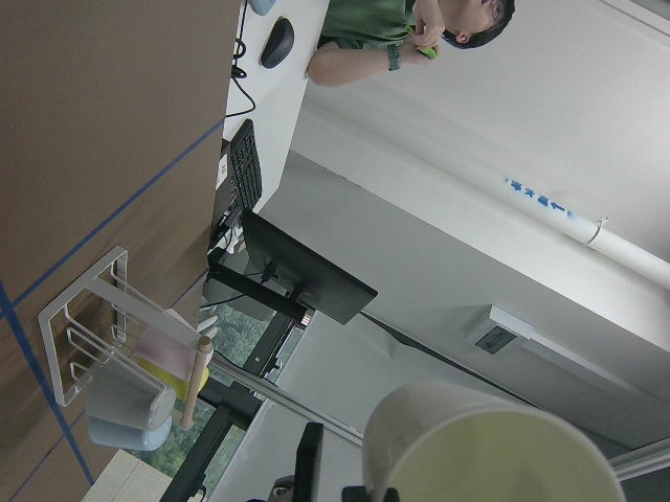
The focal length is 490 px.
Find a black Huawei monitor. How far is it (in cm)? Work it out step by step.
Position in the image: (329, 290)
Edge pixels: (244, 236), (359, 310)
Apparent span = sqrt((359 - 244)^2 + (310 - 236)^2) = 137 px
Real span: about 31.3 cm
Depth = focal length * real span / apparent span = 490 * 31.3 / 137 = 111.9 cm
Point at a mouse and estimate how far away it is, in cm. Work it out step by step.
Position in the image: (280, 41)
Edge pixels: (267, 67), (289, 23)
Apparent span = sqrt((289 - 267)^2 + (67 - 23)^2) = 49 px
Real span: about 9.9 cm
Depth = focal length * real span / apparent span = 490 * 9.9 / 49 = 99.0 cm
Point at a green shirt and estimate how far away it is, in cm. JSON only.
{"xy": [357, 23], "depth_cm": 135.0}
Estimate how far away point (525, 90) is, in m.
2.437
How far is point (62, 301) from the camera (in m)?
0.547
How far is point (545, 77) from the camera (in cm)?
235.5
